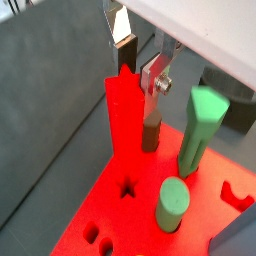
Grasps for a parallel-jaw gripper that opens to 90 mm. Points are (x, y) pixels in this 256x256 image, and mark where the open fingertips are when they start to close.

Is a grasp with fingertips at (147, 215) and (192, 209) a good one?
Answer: Yes

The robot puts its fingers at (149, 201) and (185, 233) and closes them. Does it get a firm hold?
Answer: Yes

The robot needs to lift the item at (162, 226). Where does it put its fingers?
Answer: [[150, 194], [190, 225]]

